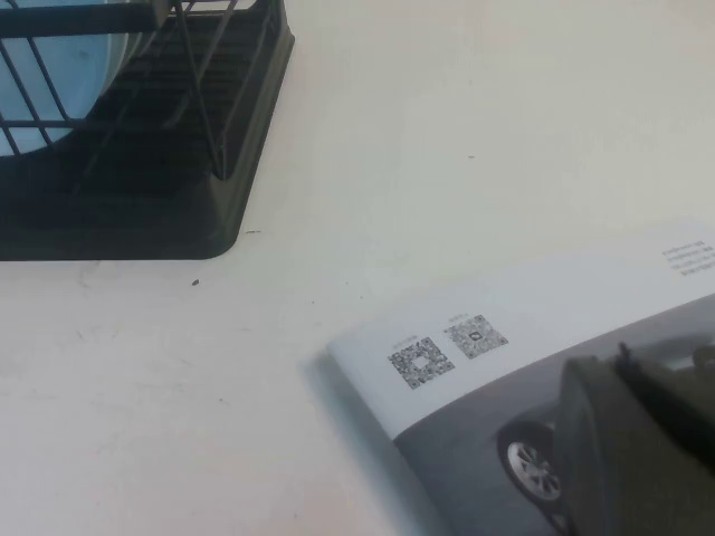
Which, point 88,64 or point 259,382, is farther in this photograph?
point 88,64

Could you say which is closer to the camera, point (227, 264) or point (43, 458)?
point (43, 458)

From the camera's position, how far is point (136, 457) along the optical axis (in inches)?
10.15

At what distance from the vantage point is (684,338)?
264 millimetres

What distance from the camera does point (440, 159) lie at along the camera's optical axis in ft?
1.34

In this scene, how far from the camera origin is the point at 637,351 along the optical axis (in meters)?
0.26

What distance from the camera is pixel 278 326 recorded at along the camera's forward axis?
30.6 cm

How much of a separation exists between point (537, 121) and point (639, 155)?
0.07 metres

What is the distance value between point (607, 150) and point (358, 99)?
171 millimetres

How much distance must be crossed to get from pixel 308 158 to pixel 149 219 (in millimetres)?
121

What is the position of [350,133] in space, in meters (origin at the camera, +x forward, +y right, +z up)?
(0.441, 0.001, 0.093)

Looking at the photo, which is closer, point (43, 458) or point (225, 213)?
point (43, 458)

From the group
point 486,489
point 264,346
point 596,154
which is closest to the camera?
point 486,489

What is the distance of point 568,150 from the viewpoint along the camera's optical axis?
405 millimetres

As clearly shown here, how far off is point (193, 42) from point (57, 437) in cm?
32.2

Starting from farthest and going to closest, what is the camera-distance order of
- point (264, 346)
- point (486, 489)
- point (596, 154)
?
1. point (596, 154)
2. point (264, 346)
3. point (486, 489)

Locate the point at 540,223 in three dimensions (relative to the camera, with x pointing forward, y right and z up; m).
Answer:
(0.351, 0.099, 0.027)

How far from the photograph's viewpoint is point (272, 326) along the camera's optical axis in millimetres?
307

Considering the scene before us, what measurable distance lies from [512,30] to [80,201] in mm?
377

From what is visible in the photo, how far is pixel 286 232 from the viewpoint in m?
0.36

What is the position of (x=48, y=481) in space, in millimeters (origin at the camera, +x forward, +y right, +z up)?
(252, -111, -77)

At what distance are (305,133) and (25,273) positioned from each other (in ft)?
0.63

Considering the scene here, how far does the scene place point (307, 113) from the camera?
0.47 metres
